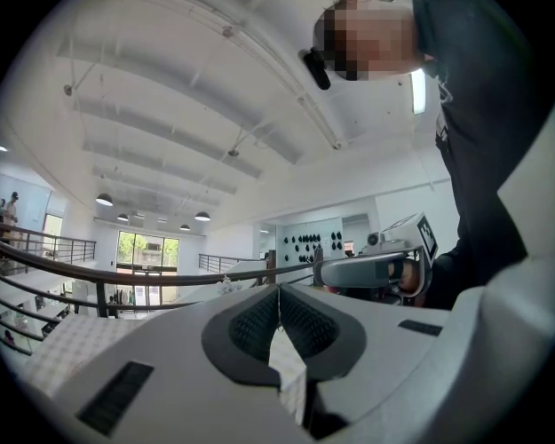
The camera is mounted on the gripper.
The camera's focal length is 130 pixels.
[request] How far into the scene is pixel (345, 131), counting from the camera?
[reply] ~228.7 cm
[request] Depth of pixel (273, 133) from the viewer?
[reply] ~263.2 cm
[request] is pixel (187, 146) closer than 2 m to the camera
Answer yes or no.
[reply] no
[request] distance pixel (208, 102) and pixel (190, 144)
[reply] ~140.4 cm
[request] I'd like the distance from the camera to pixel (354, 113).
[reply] ~184.3 cm
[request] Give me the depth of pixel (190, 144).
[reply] ~270.8 cm
